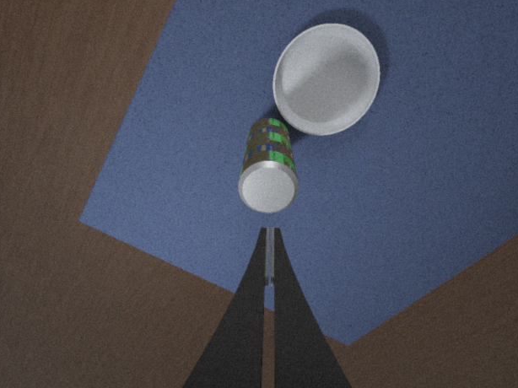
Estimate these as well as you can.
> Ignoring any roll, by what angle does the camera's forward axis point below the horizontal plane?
Roughly 58°.
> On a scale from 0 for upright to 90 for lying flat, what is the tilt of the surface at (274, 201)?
Roughly 90°.
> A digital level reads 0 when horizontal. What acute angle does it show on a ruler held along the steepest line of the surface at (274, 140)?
Roughly 90°.
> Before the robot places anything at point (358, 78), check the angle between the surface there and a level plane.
Roughly 0°.
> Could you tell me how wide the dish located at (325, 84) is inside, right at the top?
Roughly 11 cm.
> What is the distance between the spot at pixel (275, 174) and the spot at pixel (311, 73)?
Roughly 15 cm.
